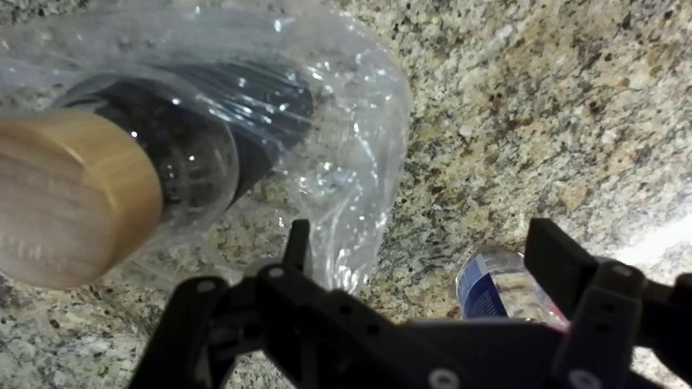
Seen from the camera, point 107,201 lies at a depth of 10.4 centimeters.
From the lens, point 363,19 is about 28.9 centimeters away.
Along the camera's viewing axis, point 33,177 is 10.3 centimeters out.
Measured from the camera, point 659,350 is 11.6 centimeters away.
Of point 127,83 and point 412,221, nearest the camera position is point 127,83.
